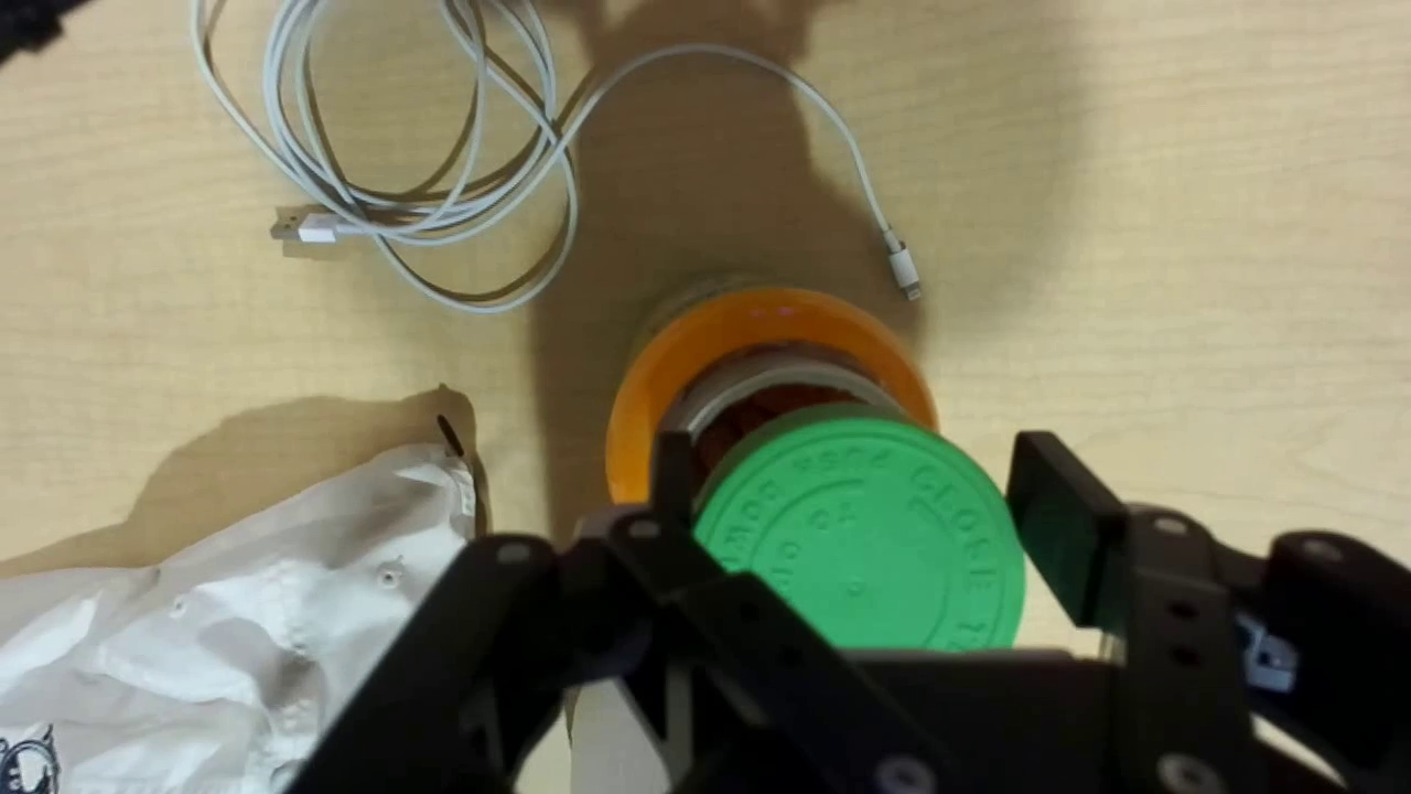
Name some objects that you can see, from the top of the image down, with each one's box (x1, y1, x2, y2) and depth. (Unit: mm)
- white USB cable: [191, 0, 920, 314], 323 mm
- orange container: [605, 287, 937, 503], 227 mm
- white fabric bag: [0, 446, 475, 794], 276 mm

